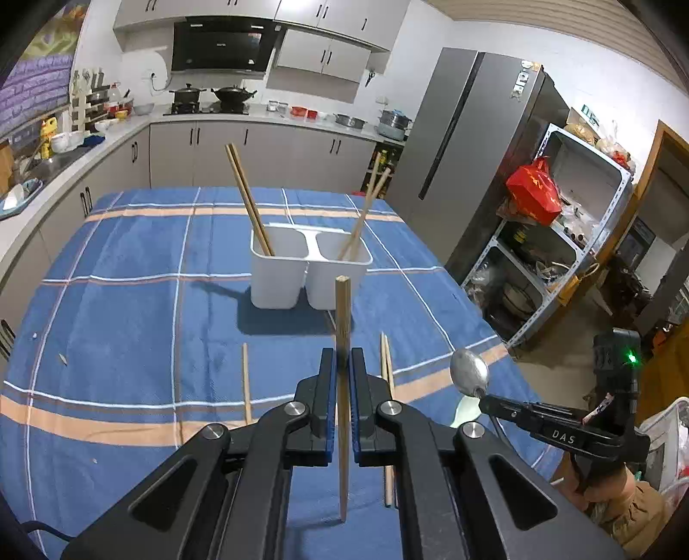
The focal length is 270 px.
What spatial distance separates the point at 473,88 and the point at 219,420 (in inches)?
76.92

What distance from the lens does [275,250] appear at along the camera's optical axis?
0.357 m

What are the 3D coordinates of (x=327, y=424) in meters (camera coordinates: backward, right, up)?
(-0.074, -0.005, -0.042)

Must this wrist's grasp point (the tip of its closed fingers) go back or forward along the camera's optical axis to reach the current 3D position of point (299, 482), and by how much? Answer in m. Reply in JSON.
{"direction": "forward", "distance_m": 0.073}

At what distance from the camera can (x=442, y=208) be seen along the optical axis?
5.306 ft

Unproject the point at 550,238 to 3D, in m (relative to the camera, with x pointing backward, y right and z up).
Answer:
(-1.369, 1.413, 0.334)

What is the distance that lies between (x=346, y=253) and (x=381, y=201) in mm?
459

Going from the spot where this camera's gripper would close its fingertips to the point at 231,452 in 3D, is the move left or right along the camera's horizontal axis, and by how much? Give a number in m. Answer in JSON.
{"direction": "left", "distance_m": 0.033}

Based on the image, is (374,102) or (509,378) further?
(374,102)

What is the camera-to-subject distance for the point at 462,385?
0.235 m

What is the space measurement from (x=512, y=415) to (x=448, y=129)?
182.6 centimetres

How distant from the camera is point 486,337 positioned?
1.441 feet

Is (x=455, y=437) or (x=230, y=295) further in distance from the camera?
(x=230, y=295)

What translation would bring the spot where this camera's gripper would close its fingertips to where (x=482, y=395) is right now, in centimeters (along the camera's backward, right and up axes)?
(-8.5, 13.5, -7.0)

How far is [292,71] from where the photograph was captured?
6.079 feet

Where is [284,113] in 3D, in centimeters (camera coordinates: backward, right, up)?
(-204.8, -54.8, 161.7)

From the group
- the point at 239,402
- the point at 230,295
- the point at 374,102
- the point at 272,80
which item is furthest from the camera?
the point at 374,102

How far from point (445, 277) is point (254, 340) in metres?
0.423

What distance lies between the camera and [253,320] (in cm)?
33.5

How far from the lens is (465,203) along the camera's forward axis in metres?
1.441

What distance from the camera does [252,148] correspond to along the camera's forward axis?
1.844 metres

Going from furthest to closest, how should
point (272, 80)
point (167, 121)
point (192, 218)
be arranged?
1. point (272, 80)
2. point (167, 121)
3. point (192, 218)

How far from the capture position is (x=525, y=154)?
116.1 cm

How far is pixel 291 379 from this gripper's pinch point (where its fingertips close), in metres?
0.184

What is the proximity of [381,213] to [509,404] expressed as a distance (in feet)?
1.971

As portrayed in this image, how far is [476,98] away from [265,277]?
174.1 centimetres

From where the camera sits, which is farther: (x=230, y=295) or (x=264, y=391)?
(x=230, y=295)
